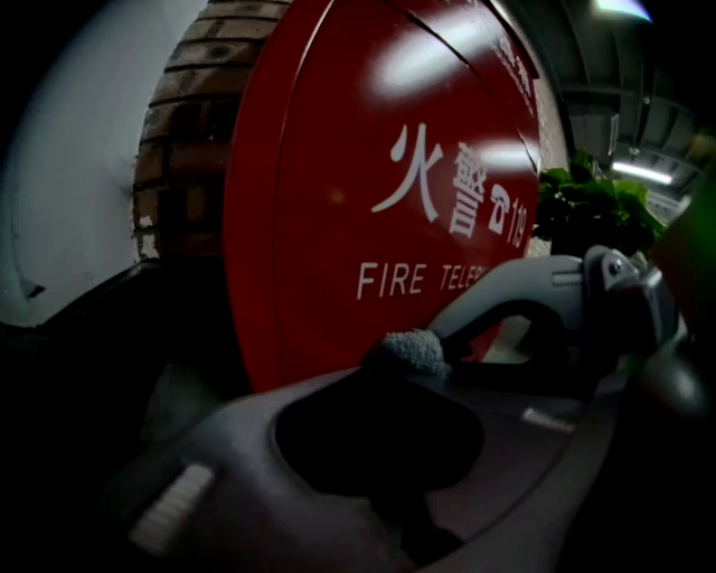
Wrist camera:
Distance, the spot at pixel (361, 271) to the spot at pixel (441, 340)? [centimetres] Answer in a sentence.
The straight-line distance between the spot at pixel (361, 271) and the spot at pixel (441, 340) is 5.9 cm.
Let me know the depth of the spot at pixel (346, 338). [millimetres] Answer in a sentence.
The spot at pixel (346, 338) appears at a camera distance of 81 mm.
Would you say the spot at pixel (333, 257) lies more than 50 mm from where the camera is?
Yep
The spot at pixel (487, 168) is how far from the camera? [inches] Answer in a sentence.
The distance from the camera to the spot at pixel (487, 168) is 3.7 in.
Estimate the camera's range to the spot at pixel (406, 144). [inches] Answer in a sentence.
Along the camera's viewing axis, the spot at pixel (406, 144) is 2.4 in out.
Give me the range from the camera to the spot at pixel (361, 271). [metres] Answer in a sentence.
The spot at pixel (361, 271) lies at roughly 0.082 m from the camera.
